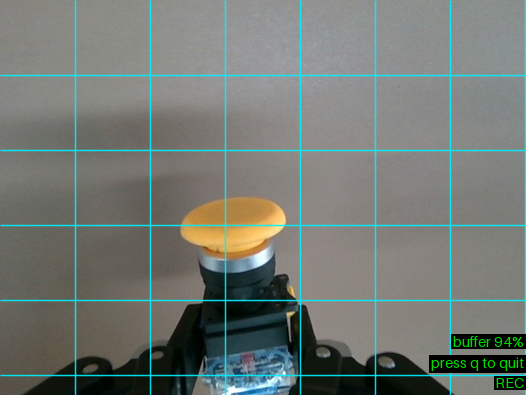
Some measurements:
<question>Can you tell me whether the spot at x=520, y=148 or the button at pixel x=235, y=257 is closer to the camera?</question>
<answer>the button at pixel x=235, y=257</answer>
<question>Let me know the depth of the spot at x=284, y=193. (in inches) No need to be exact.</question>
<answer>11 inches</answer>
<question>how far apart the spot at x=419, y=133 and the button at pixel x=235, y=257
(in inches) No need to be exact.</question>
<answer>9 inches</answer>
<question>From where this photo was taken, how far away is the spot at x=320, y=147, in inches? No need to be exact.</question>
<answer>11 inches</answer>
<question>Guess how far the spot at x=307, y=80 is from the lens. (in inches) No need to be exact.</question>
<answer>10 inches</answer>
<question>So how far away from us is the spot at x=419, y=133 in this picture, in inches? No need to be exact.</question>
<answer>11 inches</answer>
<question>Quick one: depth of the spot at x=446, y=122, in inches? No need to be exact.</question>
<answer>11 inches</answer>
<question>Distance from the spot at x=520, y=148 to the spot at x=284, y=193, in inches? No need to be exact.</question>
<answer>8 inches</answer>
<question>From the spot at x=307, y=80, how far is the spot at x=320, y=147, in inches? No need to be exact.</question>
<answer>2 inches</answer>
